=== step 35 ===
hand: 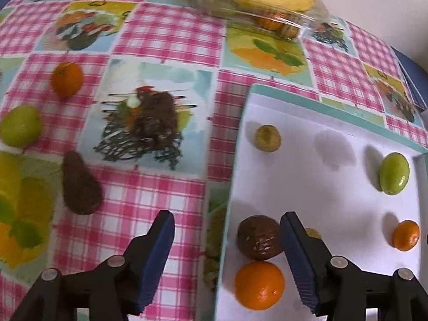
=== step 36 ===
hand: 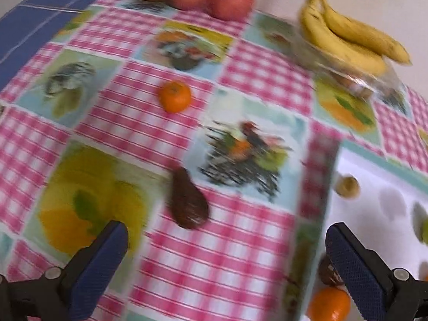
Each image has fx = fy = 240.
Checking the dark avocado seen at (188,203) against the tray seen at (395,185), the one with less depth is the dark avocado.
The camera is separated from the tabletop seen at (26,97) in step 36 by 0.22 m.
